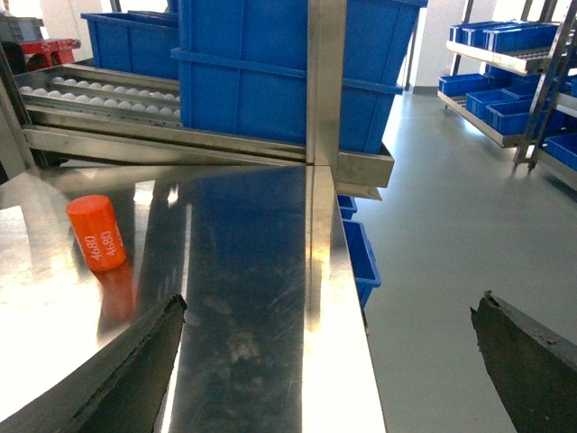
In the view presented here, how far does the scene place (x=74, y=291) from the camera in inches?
16.26

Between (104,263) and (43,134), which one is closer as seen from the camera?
(104,263)

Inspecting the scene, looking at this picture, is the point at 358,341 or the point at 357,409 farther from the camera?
the point at 358,341

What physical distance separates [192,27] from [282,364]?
2.222 feet

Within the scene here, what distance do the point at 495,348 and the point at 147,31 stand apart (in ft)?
4.366

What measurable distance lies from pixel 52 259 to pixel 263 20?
56.1cm

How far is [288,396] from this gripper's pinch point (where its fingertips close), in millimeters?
237

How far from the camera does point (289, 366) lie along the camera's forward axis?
1.080 ft

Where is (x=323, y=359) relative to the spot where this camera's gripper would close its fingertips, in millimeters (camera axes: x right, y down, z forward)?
(17, 103, 235)

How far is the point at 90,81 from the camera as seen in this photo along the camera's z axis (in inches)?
45.25

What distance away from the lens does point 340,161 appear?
31.71 inches

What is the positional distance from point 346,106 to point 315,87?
0.404 feet

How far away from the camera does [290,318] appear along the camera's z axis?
38.1cm

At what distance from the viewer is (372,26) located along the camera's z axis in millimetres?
693

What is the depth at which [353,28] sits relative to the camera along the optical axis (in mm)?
695

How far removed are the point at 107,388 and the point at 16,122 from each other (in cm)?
85.5

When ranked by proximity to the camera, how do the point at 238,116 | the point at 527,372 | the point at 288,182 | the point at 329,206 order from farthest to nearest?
the point at 238,116
the point at 288,182
the point at 329,206
the point at 527,372

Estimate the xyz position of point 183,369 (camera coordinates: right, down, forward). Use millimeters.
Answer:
(-101, 131, 326)

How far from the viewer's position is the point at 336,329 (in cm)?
36.8

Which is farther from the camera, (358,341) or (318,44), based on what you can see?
(318,44)

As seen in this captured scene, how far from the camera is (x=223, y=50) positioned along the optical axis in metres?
0.734

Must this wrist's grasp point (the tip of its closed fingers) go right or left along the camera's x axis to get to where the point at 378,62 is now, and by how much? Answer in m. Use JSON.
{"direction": "right", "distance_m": 0.159}

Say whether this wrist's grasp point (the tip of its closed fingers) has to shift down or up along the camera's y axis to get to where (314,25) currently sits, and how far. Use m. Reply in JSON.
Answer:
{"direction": "up", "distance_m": 0.363}

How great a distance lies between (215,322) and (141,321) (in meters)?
0.303

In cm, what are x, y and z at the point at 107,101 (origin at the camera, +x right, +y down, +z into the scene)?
(-50.4, -33.0, 96.8)

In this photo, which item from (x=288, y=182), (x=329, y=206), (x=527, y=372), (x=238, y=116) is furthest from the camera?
(x=238, y=116)

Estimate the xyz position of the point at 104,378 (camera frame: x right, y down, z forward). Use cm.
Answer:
(-3.7, 3.0, 7.1)
